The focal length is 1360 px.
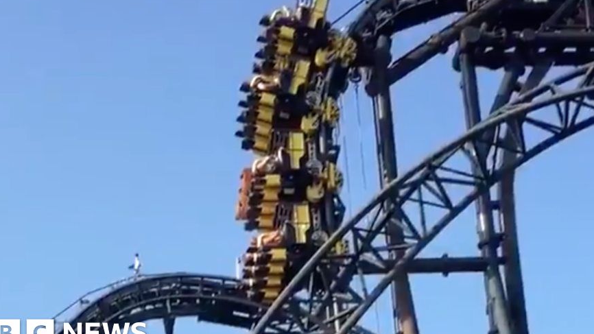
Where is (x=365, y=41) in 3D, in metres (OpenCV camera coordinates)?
(1.30, -2.37, 25.76)

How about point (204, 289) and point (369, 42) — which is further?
point (204, 289)

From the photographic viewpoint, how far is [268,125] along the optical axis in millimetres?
25600

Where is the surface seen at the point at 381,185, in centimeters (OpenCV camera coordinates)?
(155, 34, 2496)

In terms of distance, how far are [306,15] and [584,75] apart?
5368 mm

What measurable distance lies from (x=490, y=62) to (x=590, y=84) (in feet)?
8.38

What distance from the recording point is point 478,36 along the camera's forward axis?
2478cm

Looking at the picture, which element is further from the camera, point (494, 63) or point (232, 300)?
point (232, 300)

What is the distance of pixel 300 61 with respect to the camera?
25.5m

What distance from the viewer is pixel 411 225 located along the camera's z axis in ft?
77.0

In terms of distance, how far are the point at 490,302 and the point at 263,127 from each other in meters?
5.44

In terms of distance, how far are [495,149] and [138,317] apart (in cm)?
1244

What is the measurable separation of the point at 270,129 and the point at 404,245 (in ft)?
12.3

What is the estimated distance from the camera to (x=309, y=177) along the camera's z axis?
25.3 meters

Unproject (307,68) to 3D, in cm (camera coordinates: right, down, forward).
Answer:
(20, -184, 2547)

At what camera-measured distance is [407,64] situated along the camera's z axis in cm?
2610

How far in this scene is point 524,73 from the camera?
2526 cm

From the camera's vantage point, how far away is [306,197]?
2523 centimetres

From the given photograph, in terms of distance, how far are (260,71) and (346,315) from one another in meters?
4.97

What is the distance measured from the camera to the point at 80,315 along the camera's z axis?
1283 inches
